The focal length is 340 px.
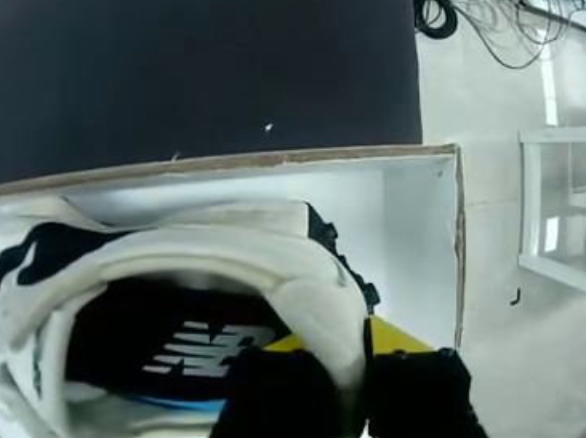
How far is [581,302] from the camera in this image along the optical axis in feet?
4.24

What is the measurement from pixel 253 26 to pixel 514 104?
1.25 meters

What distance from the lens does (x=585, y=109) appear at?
3.582ft

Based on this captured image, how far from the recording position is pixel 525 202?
3.585ft

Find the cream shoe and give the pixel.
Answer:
(212, 230)

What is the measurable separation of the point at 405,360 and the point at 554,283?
5.507 feet

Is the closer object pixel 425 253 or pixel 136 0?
pixel 425 253

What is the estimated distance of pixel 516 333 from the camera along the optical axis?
1.24m

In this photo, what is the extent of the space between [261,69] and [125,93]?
10.5cm

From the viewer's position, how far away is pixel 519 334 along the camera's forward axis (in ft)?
4.10

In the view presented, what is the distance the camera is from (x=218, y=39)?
8.62 inches

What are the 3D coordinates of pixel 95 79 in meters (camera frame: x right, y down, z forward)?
(-0.158, -0.103, 0.213)

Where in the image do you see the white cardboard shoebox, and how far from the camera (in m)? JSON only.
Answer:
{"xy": [423, 221], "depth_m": 0.185}

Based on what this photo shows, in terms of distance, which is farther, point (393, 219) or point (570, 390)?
point (570, 390)

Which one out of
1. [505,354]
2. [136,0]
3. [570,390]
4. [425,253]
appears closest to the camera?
[425,253]

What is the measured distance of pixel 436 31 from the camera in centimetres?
96.0

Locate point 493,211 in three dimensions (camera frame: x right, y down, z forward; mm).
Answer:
(752, -20, 1112)

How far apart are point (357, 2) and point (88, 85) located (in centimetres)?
22.2

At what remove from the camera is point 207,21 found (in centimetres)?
21.5
